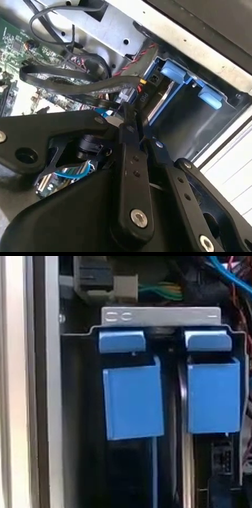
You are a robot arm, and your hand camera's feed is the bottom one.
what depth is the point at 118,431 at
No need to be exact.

About 6 inches

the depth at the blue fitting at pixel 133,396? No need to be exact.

About 6 inches

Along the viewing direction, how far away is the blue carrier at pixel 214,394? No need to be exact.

About 6 inches

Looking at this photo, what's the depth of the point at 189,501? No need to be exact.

About 7 inches

